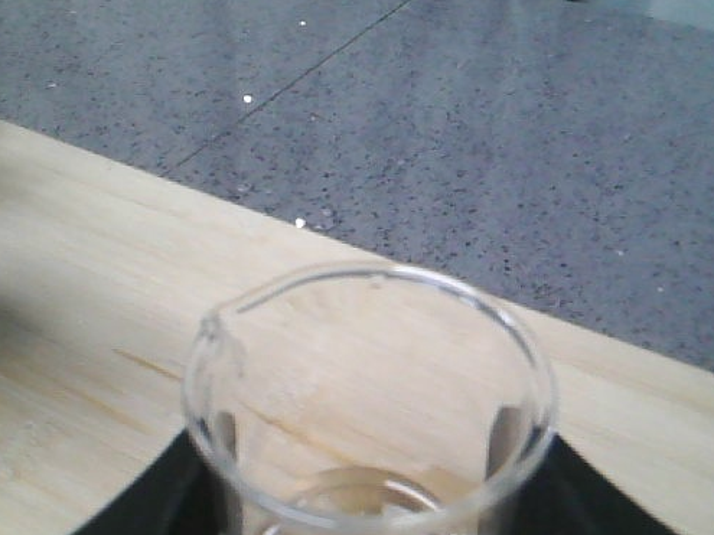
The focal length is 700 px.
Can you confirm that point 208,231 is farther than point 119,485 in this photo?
Yes

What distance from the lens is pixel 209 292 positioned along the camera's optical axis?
206 millimetres

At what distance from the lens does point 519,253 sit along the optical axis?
256 mm

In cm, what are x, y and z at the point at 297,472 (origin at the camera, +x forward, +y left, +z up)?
(13.6, 1.1, -3.9)

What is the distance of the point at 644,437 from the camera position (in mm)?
172

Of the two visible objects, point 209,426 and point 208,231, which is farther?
point 208,231

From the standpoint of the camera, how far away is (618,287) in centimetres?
24.3

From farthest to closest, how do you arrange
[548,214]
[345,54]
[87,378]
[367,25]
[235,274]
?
[367,25] → [345,54] → [548,214] → [235,274] → [87,378]

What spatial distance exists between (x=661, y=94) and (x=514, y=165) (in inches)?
4.53

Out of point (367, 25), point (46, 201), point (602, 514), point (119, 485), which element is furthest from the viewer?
point (367, 25)

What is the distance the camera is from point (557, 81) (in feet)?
1.212

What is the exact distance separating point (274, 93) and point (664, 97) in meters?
0.197

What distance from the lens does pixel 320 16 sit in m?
0.425

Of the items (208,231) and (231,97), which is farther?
(231,97)

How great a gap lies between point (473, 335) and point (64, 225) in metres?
0.165

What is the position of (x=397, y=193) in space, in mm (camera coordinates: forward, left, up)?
(283, -16, 30)

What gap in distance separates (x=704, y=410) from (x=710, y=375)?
13mm

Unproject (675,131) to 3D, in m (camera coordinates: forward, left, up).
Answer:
(0.333, -0.150, 0.064)

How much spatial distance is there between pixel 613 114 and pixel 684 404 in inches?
7.89

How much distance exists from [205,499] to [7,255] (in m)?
0.153

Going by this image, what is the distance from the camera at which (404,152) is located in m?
0.308

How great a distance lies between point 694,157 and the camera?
1.030 feet

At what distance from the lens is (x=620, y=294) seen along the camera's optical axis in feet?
0.788
